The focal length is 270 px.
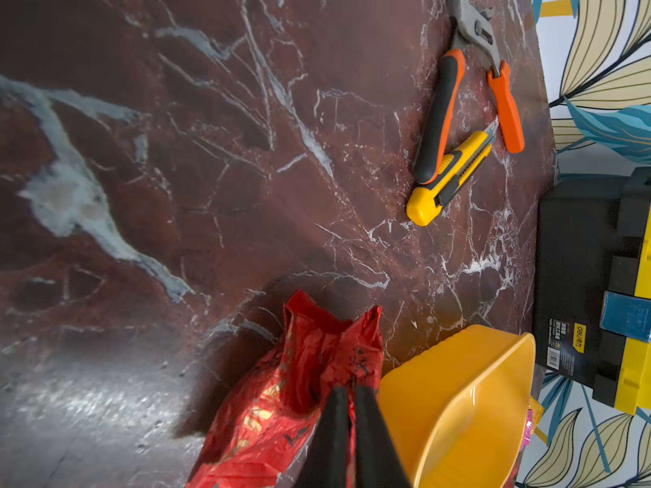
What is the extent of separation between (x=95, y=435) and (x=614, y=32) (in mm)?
622

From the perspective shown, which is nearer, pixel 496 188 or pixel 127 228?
pixel 127 228

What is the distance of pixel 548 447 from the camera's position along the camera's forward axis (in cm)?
62.0

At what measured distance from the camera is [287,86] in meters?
0.154

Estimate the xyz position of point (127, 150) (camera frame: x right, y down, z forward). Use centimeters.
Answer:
(-7.9, -3.6, 11.9)

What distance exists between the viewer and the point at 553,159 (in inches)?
17.95

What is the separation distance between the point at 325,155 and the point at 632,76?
50.7 cm

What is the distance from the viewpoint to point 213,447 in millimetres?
128

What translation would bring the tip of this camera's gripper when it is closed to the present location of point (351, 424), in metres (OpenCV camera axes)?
(-0.001, 0.000, -0.014)

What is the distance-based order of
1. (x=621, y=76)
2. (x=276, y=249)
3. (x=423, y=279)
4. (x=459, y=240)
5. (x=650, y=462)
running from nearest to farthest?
(x=276, y=249) → (x=423, y=279) → (x=459, y=240) → (x=621, y=76) → (x=650, y=462)

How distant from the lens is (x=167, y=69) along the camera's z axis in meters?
0.122

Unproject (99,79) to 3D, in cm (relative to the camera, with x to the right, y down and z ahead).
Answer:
(-8.4, -5.8, 11.1)

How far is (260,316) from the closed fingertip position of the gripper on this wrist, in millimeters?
82

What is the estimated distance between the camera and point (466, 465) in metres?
0.297

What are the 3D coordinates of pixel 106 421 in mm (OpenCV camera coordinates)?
(-93, 72, 127)

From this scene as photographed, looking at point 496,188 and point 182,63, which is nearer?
point 182,63

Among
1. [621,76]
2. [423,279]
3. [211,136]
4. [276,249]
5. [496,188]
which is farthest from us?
[621,76]

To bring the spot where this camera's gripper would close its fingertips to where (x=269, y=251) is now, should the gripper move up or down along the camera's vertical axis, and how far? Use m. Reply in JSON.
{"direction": "up", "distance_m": 0.046}

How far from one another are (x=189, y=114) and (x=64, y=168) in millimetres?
49

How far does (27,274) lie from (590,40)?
600mm

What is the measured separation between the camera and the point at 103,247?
11.8 centimetres

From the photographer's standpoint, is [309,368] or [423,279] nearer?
[309,368]

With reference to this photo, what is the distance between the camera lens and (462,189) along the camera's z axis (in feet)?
0.926

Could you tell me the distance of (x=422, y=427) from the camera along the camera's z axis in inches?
6.93

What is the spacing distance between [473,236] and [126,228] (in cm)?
32.1

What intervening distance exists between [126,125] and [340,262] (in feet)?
0.428

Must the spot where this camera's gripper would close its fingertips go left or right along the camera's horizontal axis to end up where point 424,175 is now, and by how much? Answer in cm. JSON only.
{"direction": "right", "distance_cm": 6.9}
